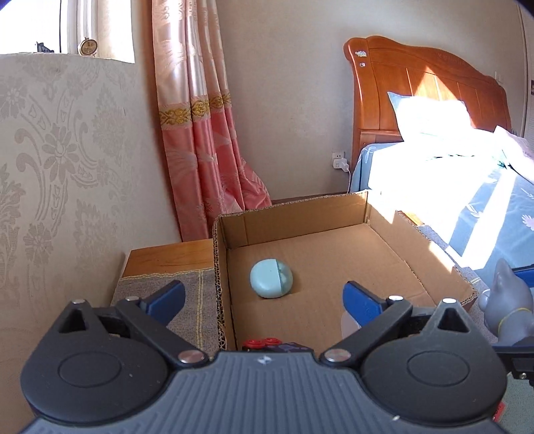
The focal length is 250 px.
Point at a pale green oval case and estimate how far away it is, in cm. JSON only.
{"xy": [272, 278], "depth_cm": 28.9}
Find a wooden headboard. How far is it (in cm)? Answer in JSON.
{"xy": [427, 90], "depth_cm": 110.3}
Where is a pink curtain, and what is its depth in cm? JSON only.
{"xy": [200, 133], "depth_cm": 71.5}
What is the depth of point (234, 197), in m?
1.081
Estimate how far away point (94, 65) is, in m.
0.288
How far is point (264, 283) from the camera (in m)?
0.286
